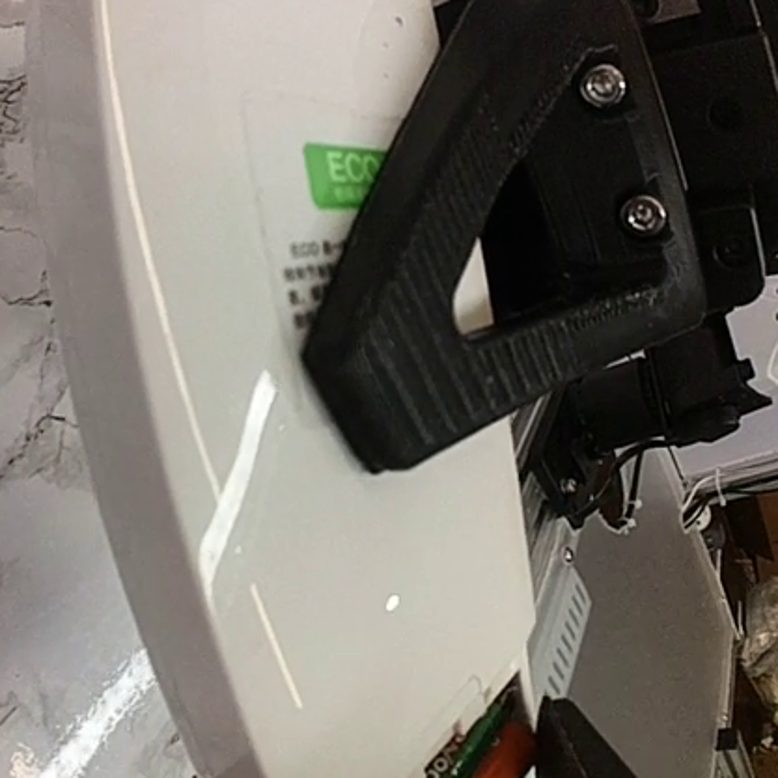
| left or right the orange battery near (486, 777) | right |
